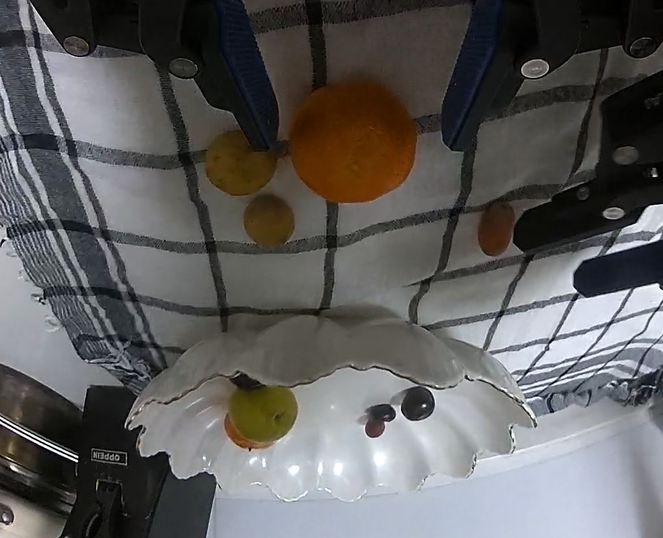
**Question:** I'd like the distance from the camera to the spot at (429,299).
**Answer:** ~0.230 m

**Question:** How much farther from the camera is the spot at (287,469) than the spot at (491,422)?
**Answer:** ~0.073 m

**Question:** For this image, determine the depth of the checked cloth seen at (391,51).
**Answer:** ~0.124 m

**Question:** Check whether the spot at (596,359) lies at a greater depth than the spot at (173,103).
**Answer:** Yes

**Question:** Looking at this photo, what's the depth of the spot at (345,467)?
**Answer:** ~0.356 m

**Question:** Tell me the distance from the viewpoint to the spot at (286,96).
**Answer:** ~0.137 m

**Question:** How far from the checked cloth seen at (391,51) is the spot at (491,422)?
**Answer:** ~0.274 m

